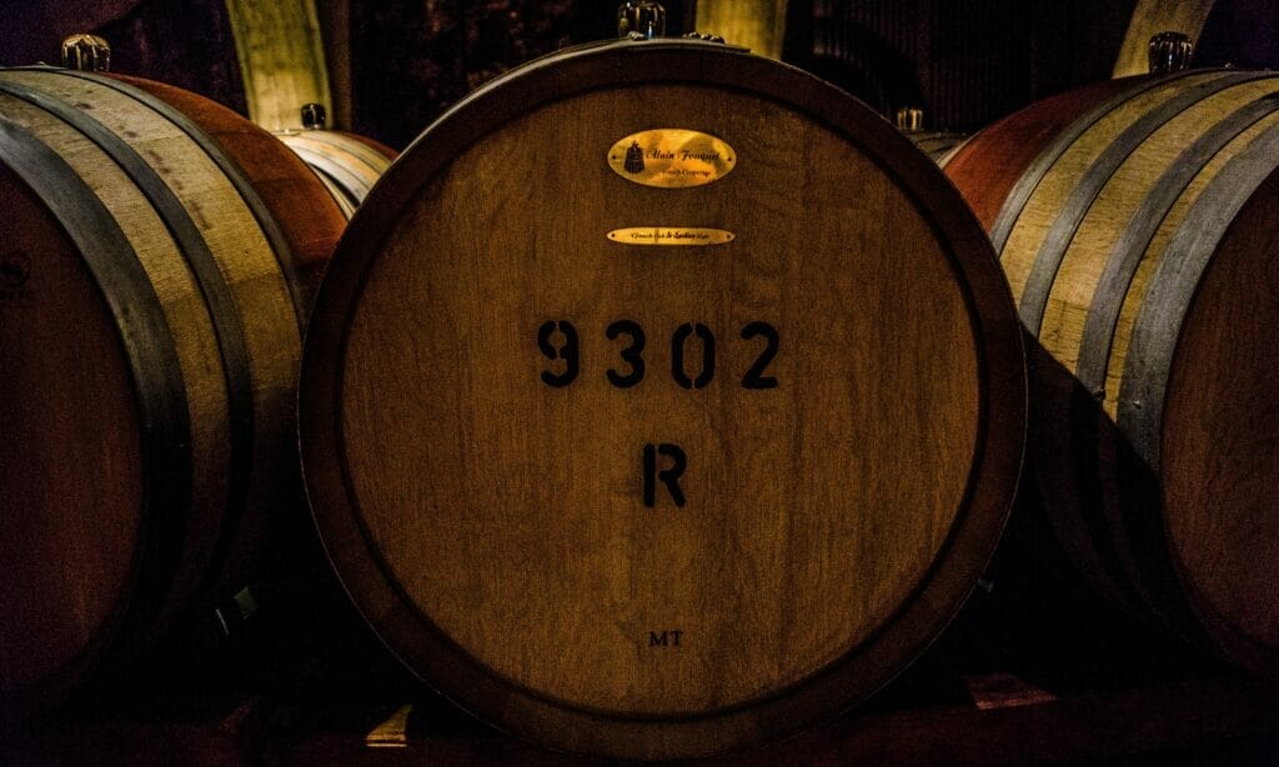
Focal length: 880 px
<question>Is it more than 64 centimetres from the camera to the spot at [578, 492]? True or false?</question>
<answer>True.</answer>
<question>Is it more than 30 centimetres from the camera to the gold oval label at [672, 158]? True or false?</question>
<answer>True.</answer>
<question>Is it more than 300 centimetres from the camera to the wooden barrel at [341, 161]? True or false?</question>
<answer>False.</answer>
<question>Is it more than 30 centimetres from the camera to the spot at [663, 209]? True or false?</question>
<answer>True.</answer>
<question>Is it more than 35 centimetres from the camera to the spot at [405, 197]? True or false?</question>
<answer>True.</answer>
